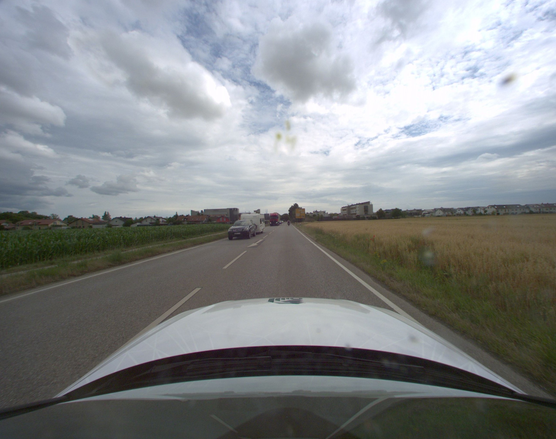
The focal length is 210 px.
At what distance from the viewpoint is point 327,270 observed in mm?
6352

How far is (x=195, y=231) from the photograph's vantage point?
103 ft

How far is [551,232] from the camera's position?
23.1 feet

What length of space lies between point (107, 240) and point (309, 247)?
49.2 ft

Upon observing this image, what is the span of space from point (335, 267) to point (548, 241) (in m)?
5.78

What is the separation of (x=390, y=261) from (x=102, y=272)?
30.7 feet

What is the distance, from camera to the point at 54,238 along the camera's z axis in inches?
515

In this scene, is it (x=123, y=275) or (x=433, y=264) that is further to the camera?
(x=123, y=275)

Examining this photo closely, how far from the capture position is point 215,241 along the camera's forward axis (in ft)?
56.8

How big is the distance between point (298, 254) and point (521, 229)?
369 inches

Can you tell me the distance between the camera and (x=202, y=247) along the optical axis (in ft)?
42.8

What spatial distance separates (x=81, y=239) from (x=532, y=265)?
21.1m

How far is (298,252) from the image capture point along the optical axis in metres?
9.90

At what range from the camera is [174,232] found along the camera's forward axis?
25.2 metres

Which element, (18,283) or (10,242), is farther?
(10,242)

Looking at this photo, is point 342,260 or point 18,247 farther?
point 18,247

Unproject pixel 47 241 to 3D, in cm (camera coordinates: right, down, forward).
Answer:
(-1278, 118, 1198)

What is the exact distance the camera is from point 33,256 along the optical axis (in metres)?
11.3

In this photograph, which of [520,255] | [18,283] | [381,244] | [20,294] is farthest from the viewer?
[381,244]

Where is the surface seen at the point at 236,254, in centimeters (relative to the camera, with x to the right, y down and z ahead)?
(-188, 157, 972)

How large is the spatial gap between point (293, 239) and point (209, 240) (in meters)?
6.96

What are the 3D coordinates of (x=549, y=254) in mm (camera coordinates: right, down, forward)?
(5138, 662, 3866)

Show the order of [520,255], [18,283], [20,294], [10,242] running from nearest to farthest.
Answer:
[520,255]
[20,294]
[18,283]
[10,242]
